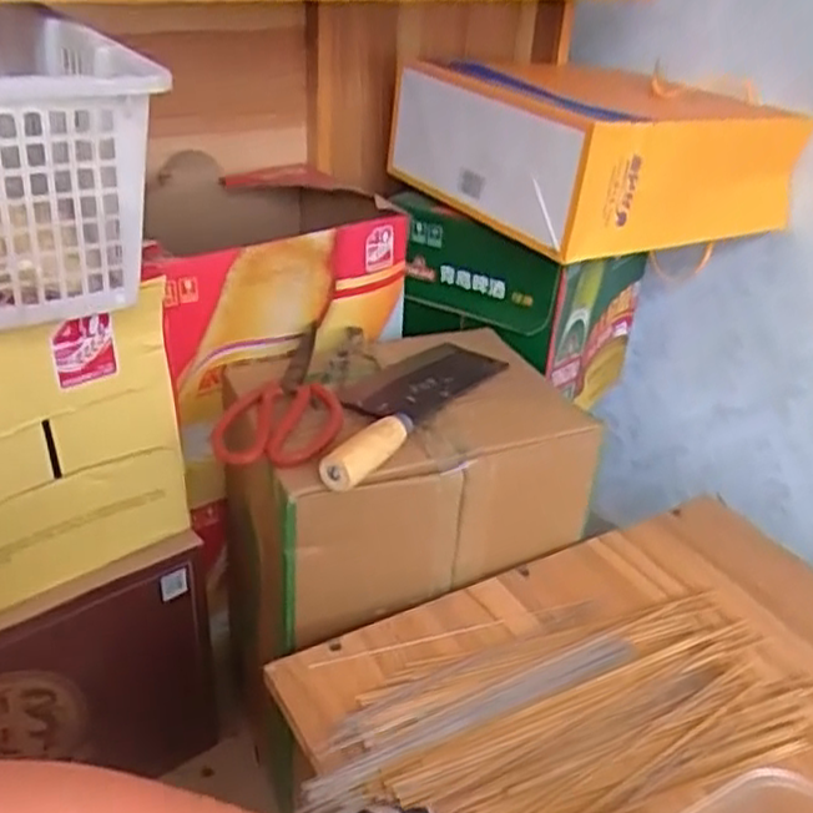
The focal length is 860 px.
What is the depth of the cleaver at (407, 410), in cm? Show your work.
Opposite edges: (321, 482), (484, 354)
Actual span ≈ 17.9 cm
Apparent span = sqrt((484 - 321)^2 + (482 - 354)^2) = 207 px
Depth = focal length * actual span / apparent span = 860 * 17.9 / 207 = 74.4 cm
